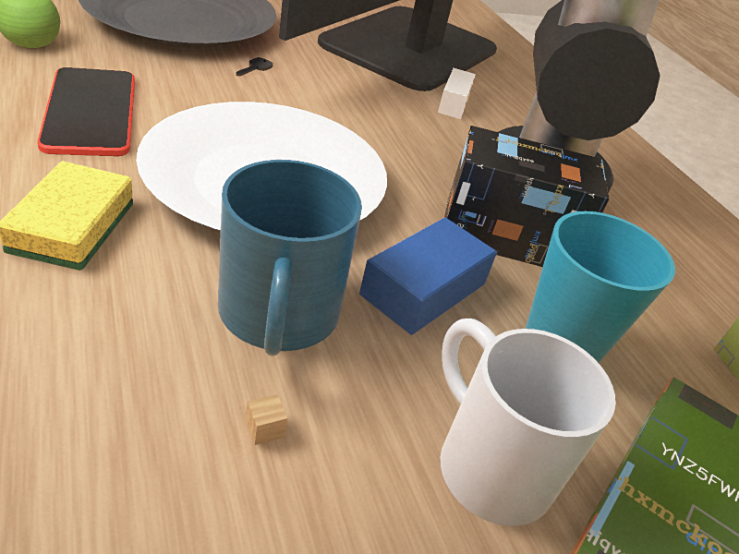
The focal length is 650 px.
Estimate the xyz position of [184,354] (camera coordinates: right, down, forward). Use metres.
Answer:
(-0.117, 0.049, 0.414)

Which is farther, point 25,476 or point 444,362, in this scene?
point 444,362

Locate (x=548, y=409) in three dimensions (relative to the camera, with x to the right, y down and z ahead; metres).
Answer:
(0.106, 0.078, 0.387)

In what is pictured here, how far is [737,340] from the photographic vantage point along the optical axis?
0.487 meters

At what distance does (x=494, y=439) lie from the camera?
0.328m

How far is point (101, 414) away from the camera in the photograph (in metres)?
0.371

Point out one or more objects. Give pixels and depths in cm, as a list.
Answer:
- block [266, 419]: 36.6 cm
- key [256, 65]: 73.4 cm
- monitor [389, 39]: 84.6 cm
- mug [506, 446]: 32.4 cm

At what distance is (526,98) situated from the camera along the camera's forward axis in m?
0.807

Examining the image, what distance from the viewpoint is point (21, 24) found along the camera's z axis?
642 mm

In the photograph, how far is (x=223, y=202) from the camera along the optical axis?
0.385m

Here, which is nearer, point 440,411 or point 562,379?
point 562,379

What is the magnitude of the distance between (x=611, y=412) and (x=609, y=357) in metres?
0.166

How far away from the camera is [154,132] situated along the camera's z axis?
55.8 centimetres

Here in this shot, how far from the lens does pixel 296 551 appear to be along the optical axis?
13.05 inches

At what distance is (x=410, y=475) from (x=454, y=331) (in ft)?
0.284

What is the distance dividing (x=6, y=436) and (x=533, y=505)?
0.935 ft

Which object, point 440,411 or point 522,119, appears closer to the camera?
point 440,411

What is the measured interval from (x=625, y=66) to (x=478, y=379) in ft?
1.049
